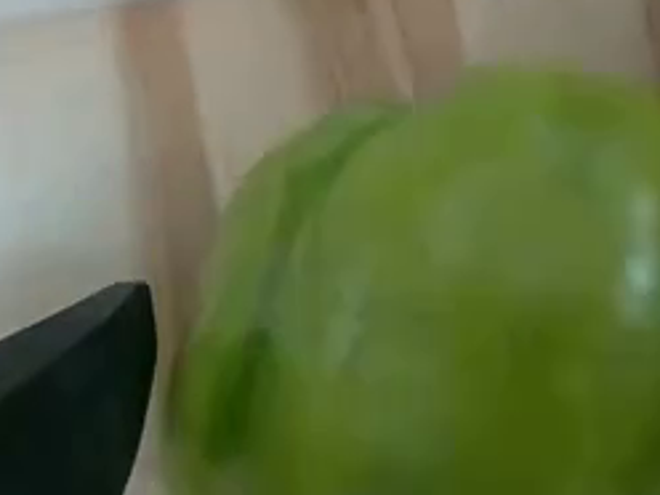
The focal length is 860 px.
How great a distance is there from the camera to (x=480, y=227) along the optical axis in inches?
3.34

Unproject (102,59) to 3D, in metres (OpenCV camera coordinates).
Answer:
(-0.035, -0.029, 0.133)

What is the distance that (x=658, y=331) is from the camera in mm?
84

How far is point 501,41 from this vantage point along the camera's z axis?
0.138 meters

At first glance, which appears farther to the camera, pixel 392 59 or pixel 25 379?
pixel 392 59

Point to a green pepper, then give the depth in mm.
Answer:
[477, 357], 85 mm

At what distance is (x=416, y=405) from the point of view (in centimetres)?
8.6

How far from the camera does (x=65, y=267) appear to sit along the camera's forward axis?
0.442 ft

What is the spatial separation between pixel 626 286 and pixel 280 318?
36 millimetres

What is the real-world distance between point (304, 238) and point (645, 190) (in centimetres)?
3.6

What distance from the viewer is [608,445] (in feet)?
0.278

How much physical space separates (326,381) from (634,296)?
0.032m

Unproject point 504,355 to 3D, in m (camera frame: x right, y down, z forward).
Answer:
(0.017, 0.010, 0.085)

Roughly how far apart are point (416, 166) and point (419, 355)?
0.019 m

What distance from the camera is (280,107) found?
13.6cm

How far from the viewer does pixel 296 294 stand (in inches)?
3.65

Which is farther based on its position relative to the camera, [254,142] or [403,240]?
[254,142]
